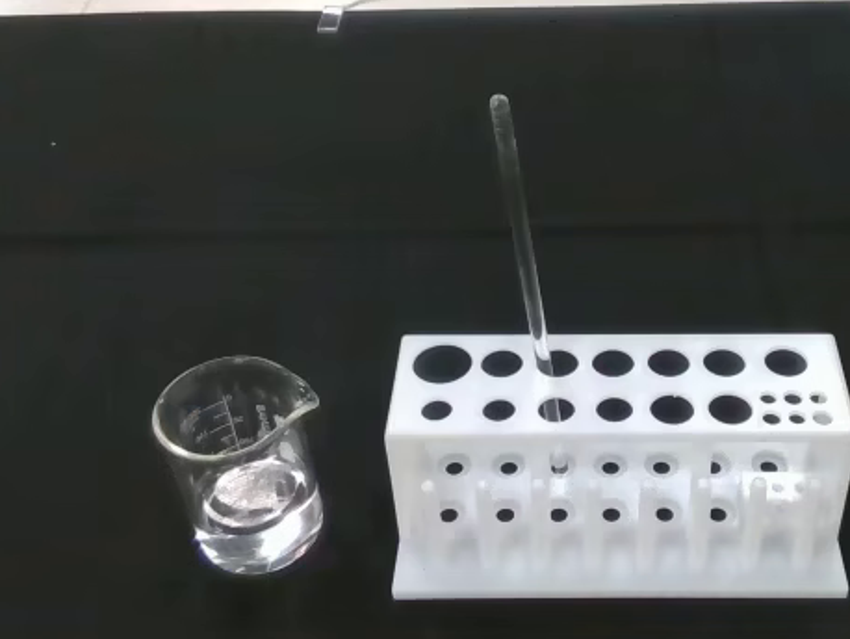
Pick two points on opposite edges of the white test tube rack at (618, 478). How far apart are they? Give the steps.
Real size ≈ 13.2 cm
Edges: (621, 335), (621, 595)
Size in the image = 595 − 335 = 260 px
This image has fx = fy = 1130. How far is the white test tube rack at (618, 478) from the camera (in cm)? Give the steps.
Depth = focal length × real size / size in the image = 1130 × 13.2 / 260 = 57.4 cm
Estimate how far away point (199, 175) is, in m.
0.859
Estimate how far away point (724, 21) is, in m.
1.037
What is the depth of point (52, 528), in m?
0.611
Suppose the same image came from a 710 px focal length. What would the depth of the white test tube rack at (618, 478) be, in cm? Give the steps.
Depth = focal length × real size / size in the image = 710 × 13.2 / 260 = 36.0 cm
